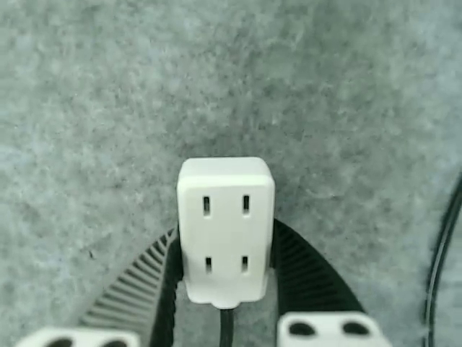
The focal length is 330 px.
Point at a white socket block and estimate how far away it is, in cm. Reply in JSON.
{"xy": [225, 193], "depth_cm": 9.2}
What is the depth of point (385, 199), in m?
0.116
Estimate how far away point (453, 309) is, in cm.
13.5
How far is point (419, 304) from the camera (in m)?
0.133
